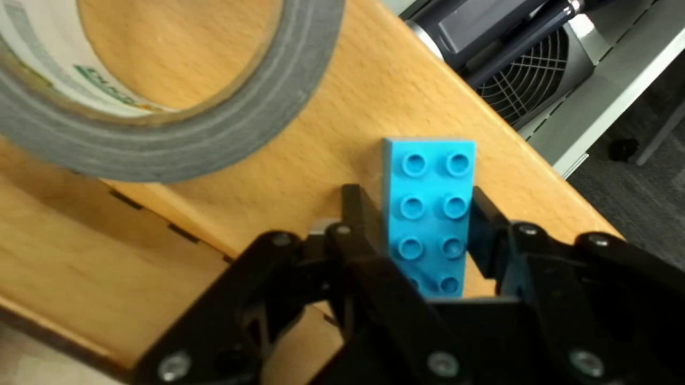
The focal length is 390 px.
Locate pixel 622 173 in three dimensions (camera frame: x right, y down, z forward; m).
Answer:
(0.815, -0.043, 1.152)

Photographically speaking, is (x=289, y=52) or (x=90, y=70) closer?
(x=289, y=52)

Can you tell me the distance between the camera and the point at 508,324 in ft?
0.298

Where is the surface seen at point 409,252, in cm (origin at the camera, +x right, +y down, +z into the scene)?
(2.5, 2.6, 15.7)

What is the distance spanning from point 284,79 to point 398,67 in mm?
58

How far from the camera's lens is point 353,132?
6.20 inches

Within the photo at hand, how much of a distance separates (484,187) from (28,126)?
0.523 ft

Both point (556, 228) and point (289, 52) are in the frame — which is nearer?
point (289, 52)

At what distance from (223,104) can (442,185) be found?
0.284ft

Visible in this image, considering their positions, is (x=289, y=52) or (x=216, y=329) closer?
(x=216, y=329)

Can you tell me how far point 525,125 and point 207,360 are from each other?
0.965 ft

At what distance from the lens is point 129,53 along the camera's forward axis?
0.485 ft

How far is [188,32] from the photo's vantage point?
0.147 metres

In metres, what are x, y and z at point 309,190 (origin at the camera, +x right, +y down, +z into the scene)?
(-0.016, 0.001, 0.164)

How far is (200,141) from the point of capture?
113 millimetres

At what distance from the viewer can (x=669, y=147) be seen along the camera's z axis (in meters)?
1.141

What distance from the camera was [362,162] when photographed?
6.36 inches

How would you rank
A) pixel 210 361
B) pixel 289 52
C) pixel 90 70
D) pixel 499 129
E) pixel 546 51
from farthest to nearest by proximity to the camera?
1. pixel 546 51
2. pixel 499 129
3. pixel 90 70
4. pixel 289 52
5. pixel 210 361

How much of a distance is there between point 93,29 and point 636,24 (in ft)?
1.152

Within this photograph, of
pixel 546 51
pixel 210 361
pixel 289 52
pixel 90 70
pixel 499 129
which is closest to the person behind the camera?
pixel 210 361

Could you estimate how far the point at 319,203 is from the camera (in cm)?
16.6

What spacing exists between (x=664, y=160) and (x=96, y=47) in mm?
1437

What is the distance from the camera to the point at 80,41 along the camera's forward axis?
0.461 ft
